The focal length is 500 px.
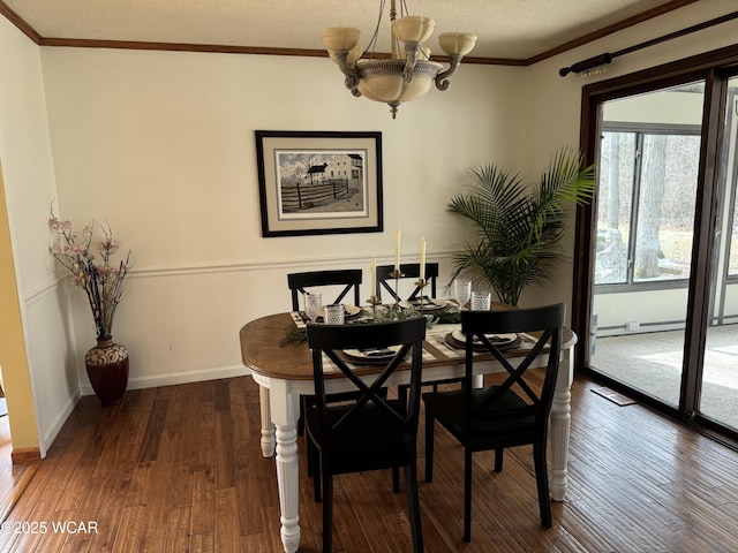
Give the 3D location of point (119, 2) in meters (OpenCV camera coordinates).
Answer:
(-1.38, -1.52, 2.79)

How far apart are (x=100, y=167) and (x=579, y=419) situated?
3.65m

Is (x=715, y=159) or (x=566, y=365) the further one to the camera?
(x=715, y=159)

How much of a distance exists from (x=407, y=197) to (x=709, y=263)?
7.19ft

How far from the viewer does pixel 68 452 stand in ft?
9.51

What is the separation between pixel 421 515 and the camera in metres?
2.28

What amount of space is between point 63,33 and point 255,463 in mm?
2980

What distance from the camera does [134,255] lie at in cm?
369

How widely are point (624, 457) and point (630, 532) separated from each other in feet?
2.18

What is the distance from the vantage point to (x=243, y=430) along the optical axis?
3.13 meters

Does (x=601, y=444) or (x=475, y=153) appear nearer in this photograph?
(x=601, y=444)

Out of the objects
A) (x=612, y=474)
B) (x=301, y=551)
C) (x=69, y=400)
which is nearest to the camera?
(x=301, y=551)

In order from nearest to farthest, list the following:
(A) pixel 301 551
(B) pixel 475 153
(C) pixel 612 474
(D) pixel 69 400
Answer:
(A) pixel 301 551 → (C) pixel 612 474 → (D) pixel 69 400 → (B) pixel 475 153

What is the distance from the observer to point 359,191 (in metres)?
4.09

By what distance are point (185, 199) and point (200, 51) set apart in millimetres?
1066

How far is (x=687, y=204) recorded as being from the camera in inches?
125

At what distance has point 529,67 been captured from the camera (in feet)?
14.2

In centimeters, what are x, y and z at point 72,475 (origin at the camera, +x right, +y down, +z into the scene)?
(-157, 105, 266)

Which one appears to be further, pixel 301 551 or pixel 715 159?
pixel 715 159

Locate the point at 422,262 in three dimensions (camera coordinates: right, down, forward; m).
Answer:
(0.26, -0.07, 2.43)

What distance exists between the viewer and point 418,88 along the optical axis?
215cm

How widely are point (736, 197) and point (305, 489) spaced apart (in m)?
2.89

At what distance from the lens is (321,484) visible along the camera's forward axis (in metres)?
2.43
